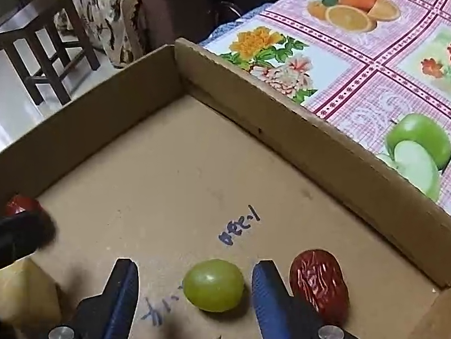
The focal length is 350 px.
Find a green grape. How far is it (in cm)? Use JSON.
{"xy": [212, 283], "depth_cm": 13.1}
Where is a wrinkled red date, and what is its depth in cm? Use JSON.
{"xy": [316, 276], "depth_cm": 12.5}
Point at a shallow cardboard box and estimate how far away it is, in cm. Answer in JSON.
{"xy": [144, 169], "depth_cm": 19.3}
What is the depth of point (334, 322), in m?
0.12
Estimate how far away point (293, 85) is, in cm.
21.9
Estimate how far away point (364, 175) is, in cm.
13.5
